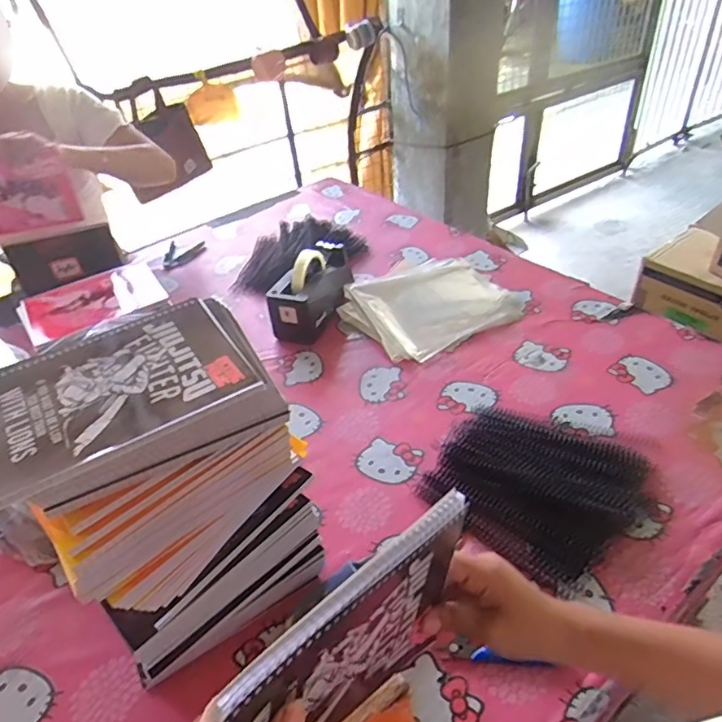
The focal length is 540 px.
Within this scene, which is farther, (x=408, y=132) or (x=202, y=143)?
(x=408, y=132)

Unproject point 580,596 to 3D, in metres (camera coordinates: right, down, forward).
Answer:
(0.226, 0.243, 0.560)

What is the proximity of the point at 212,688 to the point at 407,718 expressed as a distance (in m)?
0.191

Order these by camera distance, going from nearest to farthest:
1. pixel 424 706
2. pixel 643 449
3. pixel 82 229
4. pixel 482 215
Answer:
pixel 424 706
pixel 643 449
pixel 82 229
pixel 482 215

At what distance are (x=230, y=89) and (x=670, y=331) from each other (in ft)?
5.037

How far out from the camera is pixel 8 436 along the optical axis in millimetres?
401

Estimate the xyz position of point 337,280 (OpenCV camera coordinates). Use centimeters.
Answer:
(-4.2, -14.4, 98.0)

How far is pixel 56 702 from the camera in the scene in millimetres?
529

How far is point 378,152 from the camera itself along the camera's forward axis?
7.935 feet

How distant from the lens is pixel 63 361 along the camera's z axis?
1.516 feet

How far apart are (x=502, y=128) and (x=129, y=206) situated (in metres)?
1.791

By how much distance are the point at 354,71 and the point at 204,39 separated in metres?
0.549

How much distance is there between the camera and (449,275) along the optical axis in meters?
1.027

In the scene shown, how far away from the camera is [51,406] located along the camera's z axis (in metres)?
0.423

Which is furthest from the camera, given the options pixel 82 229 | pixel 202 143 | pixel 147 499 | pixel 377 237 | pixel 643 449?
pixel 202 143

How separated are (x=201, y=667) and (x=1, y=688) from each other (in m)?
0.200

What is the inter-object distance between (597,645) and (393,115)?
227.2 cm

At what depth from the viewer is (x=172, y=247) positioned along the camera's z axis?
1.251m

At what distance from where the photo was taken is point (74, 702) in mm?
528

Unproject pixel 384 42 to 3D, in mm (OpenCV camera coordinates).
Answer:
(92, -1221, 2085)

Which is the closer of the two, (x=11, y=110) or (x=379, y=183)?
(x=11, y=110)

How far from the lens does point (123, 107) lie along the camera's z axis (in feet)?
5.348

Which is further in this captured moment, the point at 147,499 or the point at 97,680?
the point at 97,680
